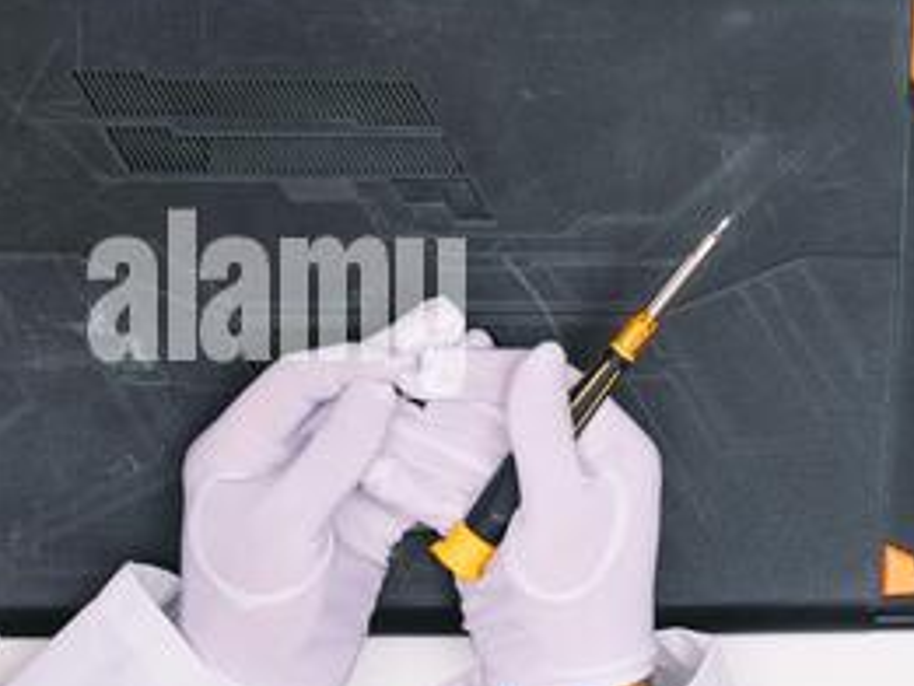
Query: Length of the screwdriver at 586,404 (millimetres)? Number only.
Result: 153
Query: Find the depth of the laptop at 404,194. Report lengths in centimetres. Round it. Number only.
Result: 88
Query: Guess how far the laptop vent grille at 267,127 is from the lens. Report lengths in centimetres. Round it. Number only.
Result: 88
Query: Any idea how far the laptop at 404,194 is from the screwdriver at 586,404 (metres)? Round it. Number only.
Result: 0.10
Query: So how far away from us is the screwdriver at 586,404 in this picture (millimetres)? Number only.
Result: 844
